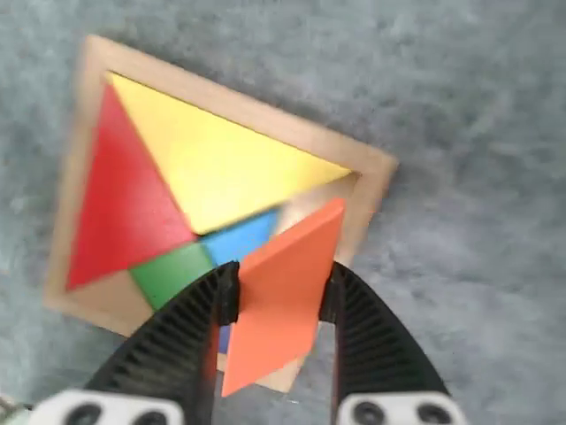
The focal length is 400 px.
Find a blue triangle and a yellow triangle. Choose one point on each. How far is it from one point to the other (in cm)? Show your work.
Blue triangle: pixel (233, 243), depth: about 17.0 cm
Yellow triangle: pixel (225, 172), depth: about 16.1 cm
Offset in the image plane: about 2.9 cm
Depth offset = 17.0 - 16.1 = 0.9 cm
Straight-line distance = sqrt(offset in the image plane^2 + depth offset^2) = sqrt(2.9^2 + 0.9^2) = 3.0 cm
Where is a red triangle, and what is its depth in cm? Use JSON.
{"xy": [133, 221], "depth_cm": 17.2}
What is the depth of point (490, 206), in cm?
16.3
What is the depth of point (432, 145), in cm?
15.8
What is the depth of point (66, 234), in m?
0.179
